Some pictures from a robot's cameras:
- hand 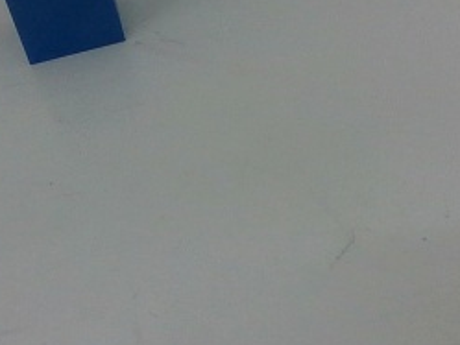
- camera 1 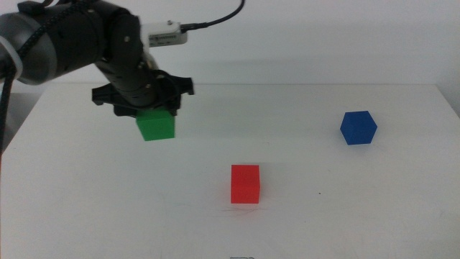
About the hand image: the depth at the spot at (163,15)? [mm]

It's 447 mm away.

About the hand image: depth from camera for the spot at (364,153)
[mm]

Looks like 337 mm.

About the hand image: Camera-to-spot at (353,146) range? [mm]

Around 341 mm.

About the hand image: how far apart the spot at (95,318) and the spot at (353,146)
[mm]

The distance is about 126 mm.

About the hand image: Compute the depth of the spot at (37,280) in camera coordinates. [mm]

Depth: 310 mm.

